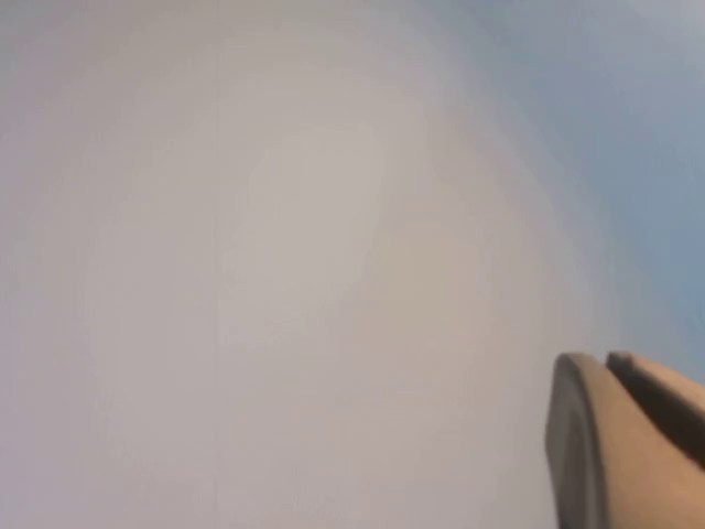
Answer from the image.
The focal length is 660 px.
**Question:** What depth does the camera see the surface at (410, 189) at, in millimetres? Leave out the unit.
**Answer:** 639

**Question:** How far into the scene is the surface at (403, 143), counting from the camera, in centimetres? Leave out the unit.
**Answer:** 63.5

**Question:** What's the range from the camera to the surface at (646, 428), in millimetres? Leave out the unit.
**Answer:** 85

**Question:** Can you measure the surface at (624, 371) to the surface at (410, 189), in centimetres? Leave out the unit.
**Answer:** 54.4

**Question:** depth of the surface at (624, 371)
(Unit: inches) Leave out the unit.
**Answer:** 4.1

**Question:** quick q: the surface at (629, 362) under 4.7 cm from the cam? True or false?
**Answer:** false

